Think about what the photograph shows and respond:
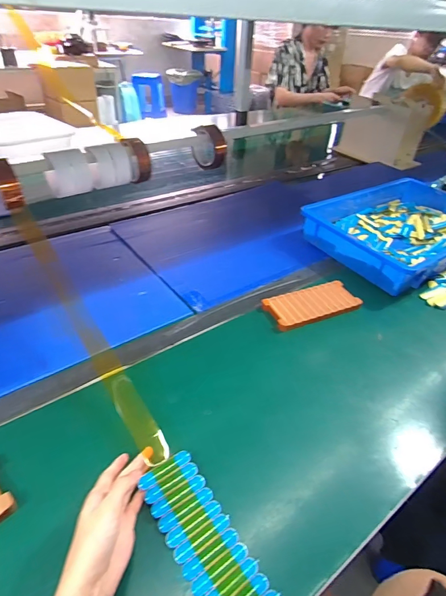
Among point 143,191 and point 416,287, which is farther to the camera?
point 143,191

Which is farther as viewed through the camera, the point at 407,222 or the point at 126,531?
the point at 407,222

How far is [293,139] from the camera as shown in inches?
105.29

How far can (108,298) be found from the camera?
659mm

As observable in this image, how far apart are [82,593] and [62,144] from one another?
4.011 ft

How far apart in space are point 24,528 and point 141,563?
125 mm

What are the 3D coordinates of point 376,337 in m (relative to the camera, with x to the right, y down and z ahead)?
(0.269, 0.069, 0.621)

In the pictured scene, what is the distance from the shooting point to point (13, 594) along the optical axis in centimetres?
32.3

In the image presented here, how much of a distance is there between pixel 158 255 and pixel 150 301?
0.154m

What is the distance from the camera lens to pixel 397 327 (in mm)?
639

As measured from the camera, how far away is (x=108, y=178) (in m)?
0.718

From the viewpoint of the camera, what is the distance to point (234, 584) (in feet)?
1.111

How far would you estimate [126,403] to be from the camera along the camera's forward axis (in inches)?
17.28

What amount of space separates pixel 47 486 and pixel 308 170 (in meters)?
1.179

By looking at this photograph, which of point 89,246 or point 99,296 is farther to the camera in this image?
point 89,246

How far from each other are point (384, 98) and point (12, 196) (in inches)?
59.91

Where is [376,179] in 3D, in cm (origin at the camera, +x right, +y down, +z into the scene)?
(57.3, -44.3, 132.4)

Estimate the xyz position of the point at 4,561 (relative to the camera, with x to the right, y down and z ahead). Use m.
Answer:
(-0.209, 0.252, 0.339)

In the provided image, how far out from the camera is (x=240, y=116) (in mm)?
1569

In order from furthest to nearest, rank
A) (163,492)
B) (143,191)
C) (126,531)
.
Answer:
(143,191)
(163,492)
(126,531)

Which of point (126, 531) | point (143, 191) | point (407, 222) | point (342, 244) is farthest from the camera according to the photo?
point (143, 191)

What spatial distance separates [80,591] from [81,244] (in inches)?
26.31

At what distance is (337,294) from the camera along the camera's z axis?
685 mm
